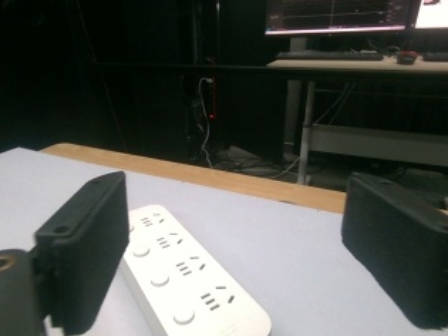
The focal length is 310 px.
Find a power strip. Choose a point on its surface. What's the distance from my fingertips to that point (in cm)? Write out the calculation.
Where the fingertips would meet: at (226, 194), depth ≈ 11.2 cm
Power strip: at (188, 284), depth ≈ 24.8 cm
Ahead = object depth - fingertip depth = 24.8 - 11.2 = 13.6 cm
Right of the fingertips ≈ -1.9 cm
Down from the fingertips ≈ 8.2 cm
Distance = √(ahead² + right² + down²) = √(13.6² + (-1.9)² + 8.2²) = 16.0 cm
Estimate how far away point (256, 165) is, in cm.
213.2
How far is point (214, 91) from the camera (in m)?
2.150
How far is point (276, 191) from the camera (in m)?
0.477
